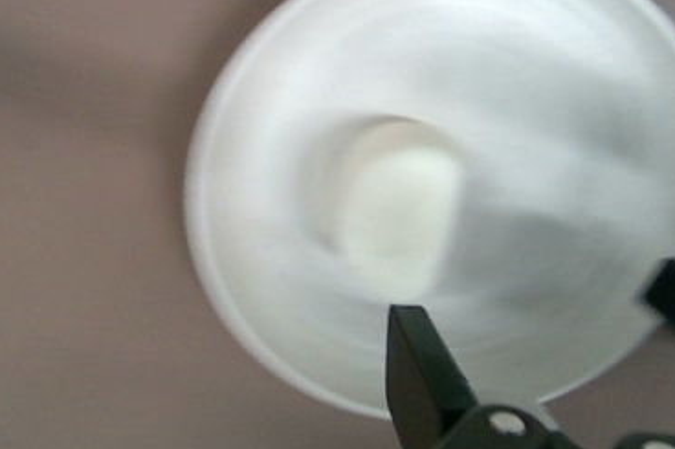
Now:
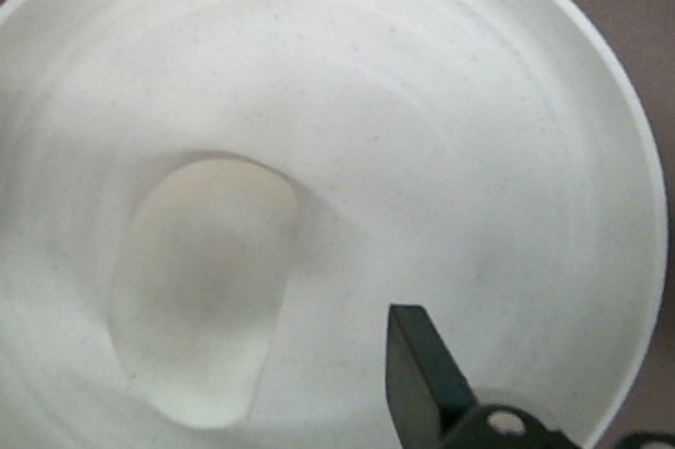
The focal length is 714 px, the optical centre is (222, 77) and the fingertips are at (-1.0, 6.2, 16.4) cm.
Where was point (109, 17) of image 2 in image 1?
[317, 28]
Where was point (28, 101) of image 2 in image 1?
[263, 90]
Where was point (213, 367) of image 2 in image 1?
[403, 263]
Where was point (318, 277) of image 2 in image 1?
[470, 199]
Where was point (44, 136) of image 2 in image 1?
[274, 112]
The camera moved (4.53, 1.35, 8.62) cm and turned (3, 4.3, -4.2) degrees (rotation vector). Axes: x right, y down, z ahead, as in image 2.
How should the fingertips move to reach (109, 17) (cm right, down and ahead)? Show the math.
In image 1: (317, 28)
Lens distortion: small
Corrected for the turn = (317, 28) rotated by (-3, -4.3, 4.2) degrees = (265, 71)
Parallax in x = 265 − 109 = 156 px
Pixels from centre = 265 − 222 = 43 px
Depth = (focal length × move right − pixels from centre × move ahead) ÷ parallax = (714 × 4.53 − 43 × 8.62) ÷ 156 = (3234.42 − 370.66) ÷ 156 = 2863.76 ÷ 156 = 18.4 cm
Right of the camera = (x − centre x) × depth ÷ focal length = (109 − 222) × 18.4 ÷ 714 = -2.9 cm
Down from the camera = (y − centre y) × depth ÷ focal length = (17 − 77) × 18.4 ÷ 714 = -1.5 cm
Offset = (right, down, depth) − fingertips = (-2.9, -1.5, 18.4) − (-1.0, 6.2, 16.4) = (-1.9, -7.7, 2.0) cm
If I closed now, would that point be between the fingertips? no
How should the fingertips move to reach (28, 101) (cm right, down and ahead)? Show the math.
In image 1: (263, 90)
Lens distortion: small
Corrected for the turn = (263, 90) rotated by (-3, -4.3, 4.2) degrees = (207, 128)
Parallax in x = 207 − 28 = 179 px
Pixels from centre = 207 − 222 = -15 px
Depth = (focal length × move right − pixels from centre × move ahead) ÷ parallax = (714 × 4.53 − (-15) × 8.62) ÷ 179 = (3234.42 − (-129.3)) ÷ 179 = 3363.72 ÷ 179 = 18.8 cm
Right of the camera = (x − centre x) × depth ÷ focal length = (28 − 222) × 18.8 ÷ 714 = -5.1 cm
Down from the camera = (y − centre y) × depth ÷ focal length = (101 − 77) × 18.8 ÷ 714 = 0.6 cm
Offset = (right, down, depth) − fingertips = (-5.1, 0.6, 18.8) − (-1.0, 6.2, 16.4) = (-4.1, -5.6, 2.4) cm
If I closed now, would that point be between the fingertips? no
